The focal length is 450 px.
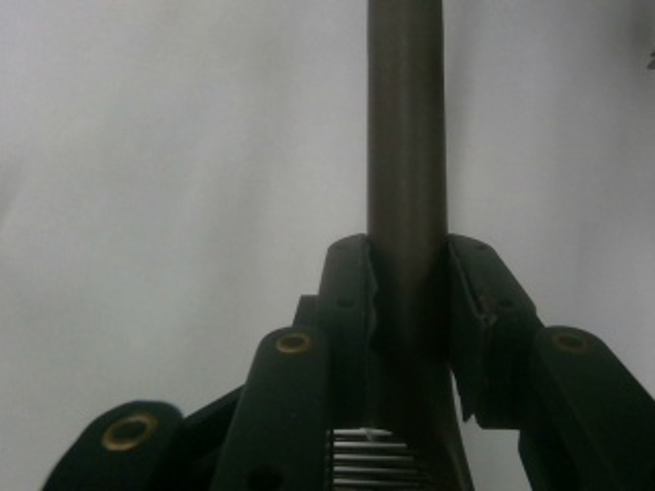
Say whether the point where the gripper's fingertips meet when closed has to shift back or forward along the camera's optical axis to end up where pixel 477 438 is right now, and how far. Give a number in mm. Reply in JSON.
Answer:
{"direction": "forward", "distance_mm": 54}

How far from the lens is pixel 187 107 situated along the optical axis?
0.724 feet

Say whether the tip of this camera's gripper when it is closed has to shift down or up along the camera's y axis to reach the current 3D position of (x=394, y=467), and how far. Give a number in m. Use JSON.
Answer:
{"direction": "down", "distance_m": 0.031}

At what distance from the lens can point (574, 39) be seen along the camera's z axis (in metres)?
0.233

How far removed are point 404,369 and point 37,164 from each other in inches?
7.98

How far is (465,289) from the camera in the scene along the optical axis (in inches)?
3.07

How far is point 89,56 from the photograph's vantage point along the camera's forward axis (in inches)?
9.12

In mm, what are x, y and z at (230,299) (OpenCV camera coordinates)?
(-40, 23, 189)

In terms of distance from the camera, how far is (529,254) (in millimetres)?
192

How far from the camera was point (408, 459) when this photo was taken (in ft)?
0.252

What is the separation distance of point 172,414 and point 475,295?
5.1cm

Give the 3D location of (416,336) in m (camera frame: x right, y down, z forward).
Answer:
(0.017, 0.017, 0.083)

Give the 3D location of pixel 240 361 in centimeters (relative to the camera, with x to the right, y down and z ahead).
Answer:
(-3.4, 4.6, 18.0)

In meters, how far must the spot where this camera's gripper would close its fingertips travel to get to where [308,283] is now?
0.083

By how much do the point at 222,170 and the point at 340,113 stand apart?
6.3 centimetres

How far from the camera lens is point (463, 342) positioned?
7.8 cm

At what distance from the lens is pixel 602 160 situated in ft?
0.681

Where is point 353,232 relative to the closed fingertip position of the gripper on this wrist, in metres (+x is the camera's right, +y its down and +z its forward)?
(-0.008, -0.013, 0.086)

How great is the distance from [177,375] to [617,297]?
18.7 cm

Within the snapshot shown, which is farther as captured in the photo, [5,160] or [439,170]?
[5,160]

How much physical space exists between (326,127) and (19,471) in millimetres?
183

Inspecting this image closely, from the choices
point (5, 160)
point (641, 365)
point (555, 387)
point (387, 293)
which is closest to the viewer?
point (555, 387)

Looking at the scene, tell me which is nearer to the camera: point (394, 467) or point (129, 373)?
point (394, 467)

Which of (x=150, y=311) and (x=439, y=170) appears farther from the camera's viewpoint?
(x=150, y=311)

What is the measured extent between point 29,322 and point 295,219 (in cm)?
11.4

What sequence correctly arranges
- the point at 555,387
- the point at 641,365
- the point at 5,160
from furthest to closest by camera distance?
the point at 5,160, the point at 641,365, the point at 555,387

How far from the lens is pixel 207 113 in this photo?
0.720ft
